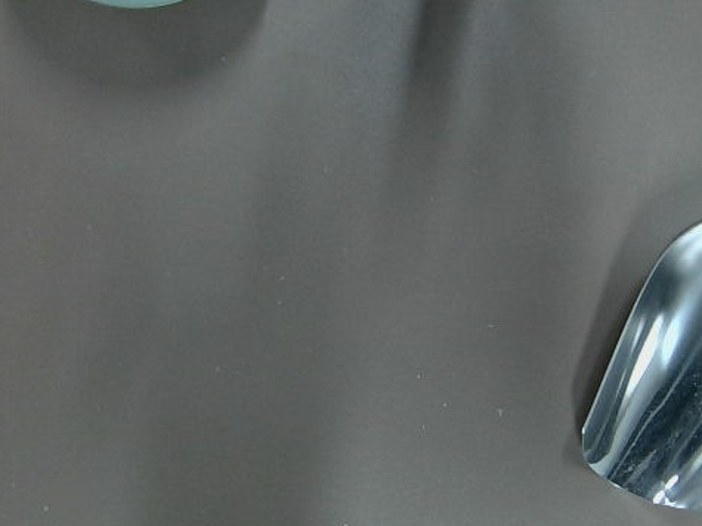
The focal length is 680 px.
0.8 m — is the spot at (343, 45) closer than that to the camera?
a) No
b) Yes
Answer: b) Yes
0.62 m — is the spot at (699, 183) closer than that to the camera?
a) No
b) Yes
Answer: b) Yes
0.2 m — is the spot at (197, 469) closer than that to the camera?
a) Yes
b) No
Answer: b) No
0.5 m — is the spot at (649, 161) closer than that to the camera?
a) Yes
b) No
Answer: a) Yes
